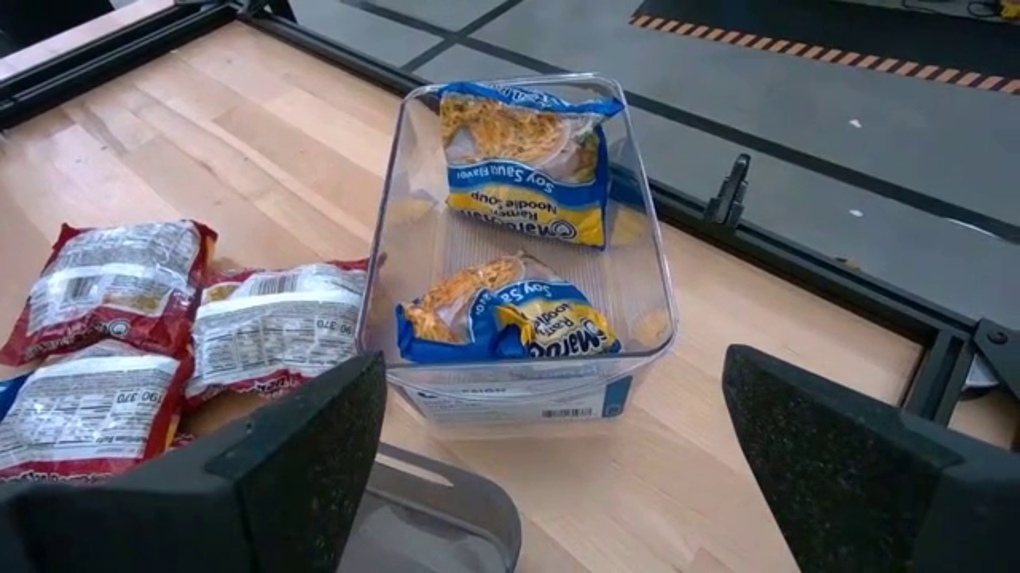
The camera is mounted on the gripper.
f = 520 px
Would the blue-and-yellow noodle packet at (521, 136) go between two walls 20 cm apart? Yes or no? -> yes
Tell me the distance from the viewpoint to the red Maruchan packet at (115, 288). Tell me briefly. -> Depth: 36.2 cm.
